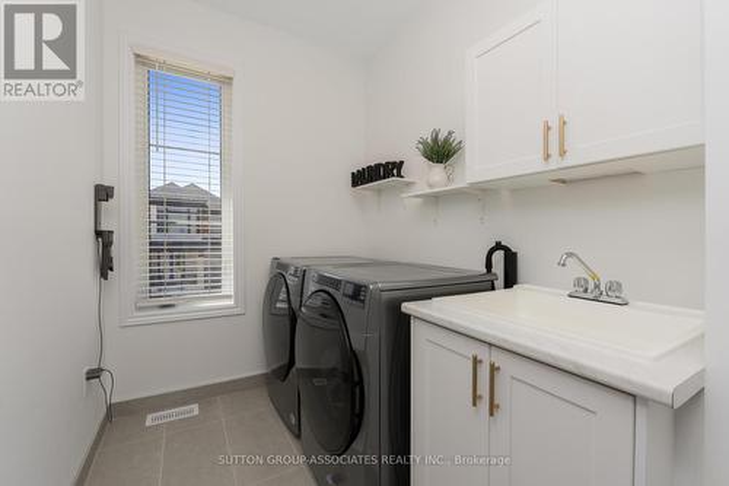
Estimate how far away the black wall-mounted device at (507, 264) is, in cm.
165.0
